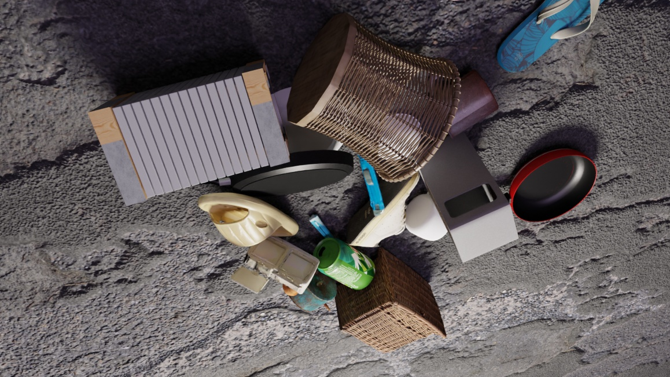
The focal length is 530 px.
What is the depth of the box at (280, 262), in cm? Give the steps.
Opposite edges: (247, 251), (308, 285)
Physical span across the line of sight ≈ 14.2 cm
Apparent span = √((308 - 247)² + (285 - 251)²) = 70 px
Depth = focal length · physical span / apparent span = 530 · 14.2 / 70 = 107.5 cm
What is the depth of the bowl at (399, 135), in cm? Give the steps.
Opposite edges: (398, 113), (398, 159)
Physical span across the line of sight ≈ 9.2 cm
Apparent span = 159 - 113 = 46 px
Depth = focal length · physical span / apparent span = 530 · 9.2 / 46 = 106.0 cm
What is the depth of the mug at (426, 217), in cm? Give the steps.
Opposite edges: (414, 197), (436, 240)
Physical span across the line of sight ≈ 10.7 cm
Apparent span = √((436 - 414)² + (240 - 197)²) = 48 px
Depth = focal length · physical span / apparent span = 530 · 10.7 / 48 = 118.1 cm
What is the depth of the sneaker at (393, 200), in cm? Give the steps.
Opposite edges: (418, 172), (370, 247)
Physical span across the line of sight ≈ 19.0 cm
Apparent span = √((418 - 370)² + (247 - 172)²) = 89 px
Depth = focal length · physical span / apparent span = 530 · 19.0 / 89 = 113.1 cm
